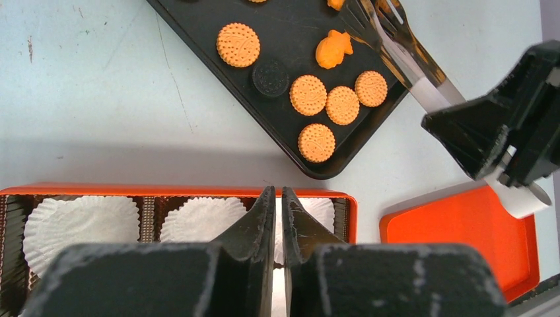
<question>A puck slides from the orange lid at 467,219 horizontally toward the right border of the image. Will it go over the image's central vertical line?</question>
<answer>no</answer>
<question>Would the orange lid at 467,219 survive a crop that discards the left half of the image?</question>
<answer>yes</answer>
